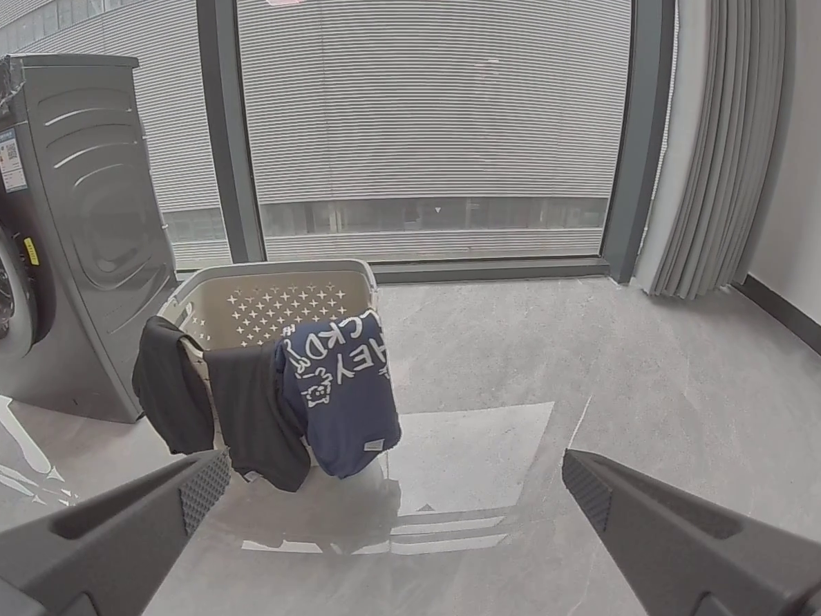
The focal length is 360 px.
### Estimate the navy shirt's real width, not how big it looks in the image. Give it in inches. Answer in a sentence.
The width of the navy shirt is 6.2 inches.

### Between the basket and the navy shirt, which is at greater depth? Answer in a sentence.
Out of the basket and the navy shirt, the one further from the camera is the basket.

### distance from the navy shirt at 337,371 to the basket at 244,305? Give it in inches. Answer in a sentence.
A string stretched from the navy shirt at 337,371 to the basket at 244,305 would measure 14.1 inches.

